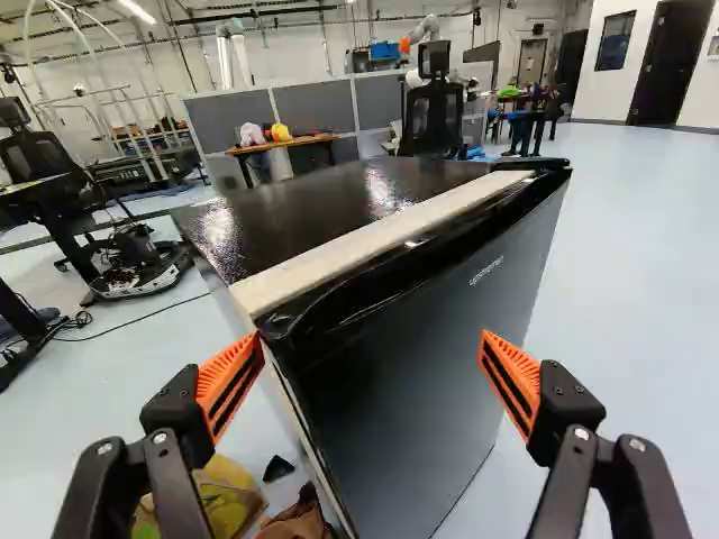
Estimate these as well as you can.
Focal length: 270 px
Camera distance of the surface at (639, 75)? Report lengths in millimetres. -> 4932 mm
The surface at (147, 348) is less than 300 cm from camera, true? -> yep
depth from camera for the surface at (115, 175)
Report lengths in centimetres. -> 414.7 cm
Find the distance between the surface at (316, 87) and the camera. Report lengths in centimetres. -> 266.7 cm
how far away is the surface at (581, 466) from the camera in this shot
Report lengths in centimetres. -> 9.3 cm
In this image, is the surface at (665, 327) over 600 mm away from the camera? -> yep
